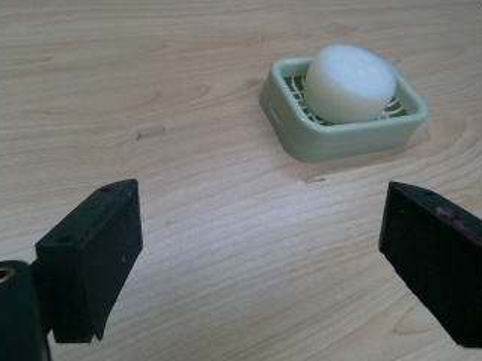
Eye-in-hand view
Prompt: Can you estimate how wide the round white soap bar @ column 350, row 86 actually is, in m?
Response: 0.064 meters

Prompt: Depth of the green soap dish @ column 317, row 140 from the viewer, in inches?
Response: 9.2 inches

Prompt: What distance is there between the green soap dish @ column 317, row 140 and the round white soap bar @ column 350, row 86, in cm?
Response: 4.5 centimeters

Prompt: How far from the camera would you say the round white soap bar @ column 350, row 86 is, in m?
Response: 0.232 meters

